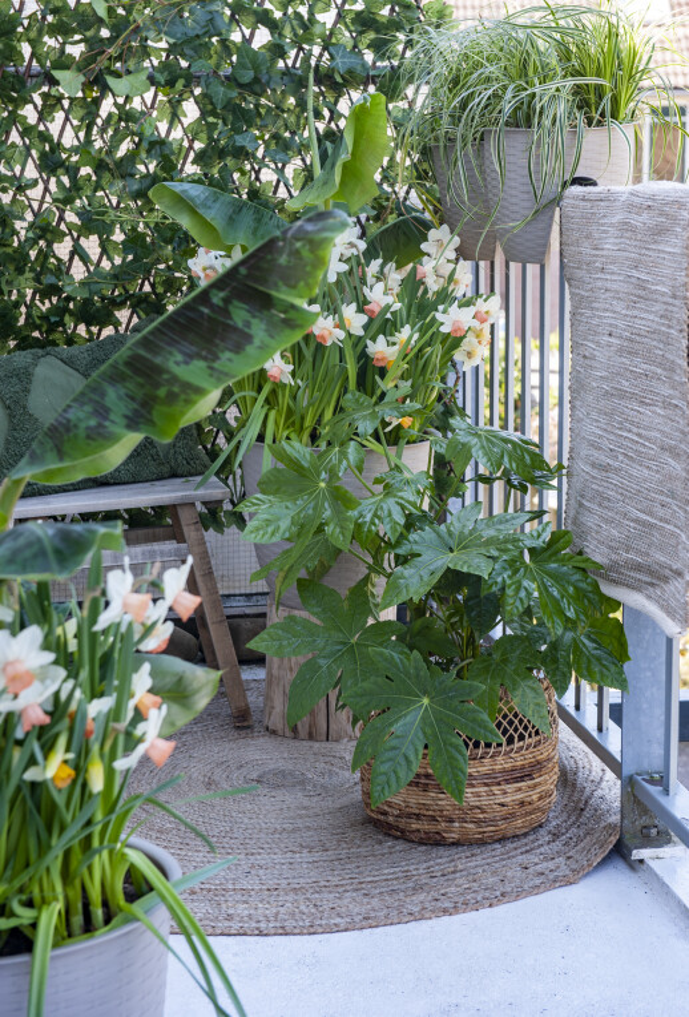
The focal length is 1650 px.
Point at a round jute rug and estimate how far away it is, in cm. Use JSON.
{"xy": [341, 844], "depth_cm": 255.4}
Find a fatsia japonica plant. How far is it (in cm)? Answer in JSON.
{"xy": [439, 592], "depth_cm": 249.8}
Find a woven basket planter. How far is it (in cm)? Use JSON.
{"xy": [488, 790], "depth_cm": 249.2}
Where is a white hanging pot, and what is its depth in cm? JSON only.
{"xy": [524, 190], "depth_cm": 266.3}
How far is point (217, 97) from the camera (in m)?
3.32
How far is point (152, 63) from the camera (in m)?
3.40
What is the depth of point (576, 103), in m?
2.59
